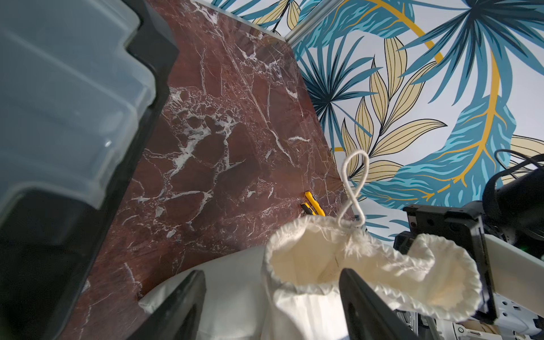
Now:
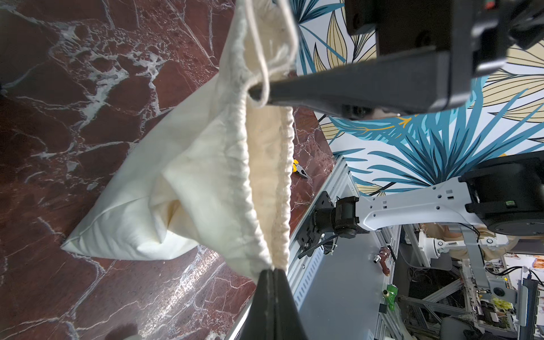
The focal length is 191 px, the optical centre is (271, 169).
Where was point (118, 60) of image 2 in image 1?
[205, 119]
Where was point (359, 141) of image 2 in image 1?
[381, 208]
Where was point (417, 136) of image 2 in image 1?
hidden
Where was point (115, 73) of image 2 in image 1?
[201, 130]
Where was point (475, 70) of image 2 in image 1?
moved
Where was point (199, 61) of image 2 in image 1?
[259, 124]
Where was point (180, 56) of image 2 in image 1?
[247, 120]
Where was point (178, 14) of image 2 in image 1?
[248, 87]
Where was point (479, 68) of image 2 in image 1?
moved
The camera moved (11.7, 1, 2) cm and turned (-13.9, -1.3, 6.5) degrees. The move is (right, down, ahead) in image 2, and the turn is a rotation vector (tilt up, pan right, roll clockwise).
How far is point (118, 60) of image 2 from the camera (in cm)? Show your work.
Same point in image 1: (205, 119)
Lens distortion: small, but non-square pixels can throw off triangulation
Depth ≈ 30.3 cm
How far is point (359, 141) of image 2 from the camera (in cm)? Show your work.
Same point in image 1: (381, 208)
Lens distortion: small
With the camera's turn undone = (381, 208) rotated by (13.9, 1.3, -6.5) degrees = (387, 149)
Shift in x = 387 − 359 = 28 px
Pixels from centre = 387 − 271 = 116 px
Depth = (focal length × move right − pixels from centre × move ahead) ÷ shift = (191 × 11.7 − 116 × 2) ÷ 28 = (2234.7 − 232) ÷ 28 = 2002.7 ÷ 28 = 71.5 cm
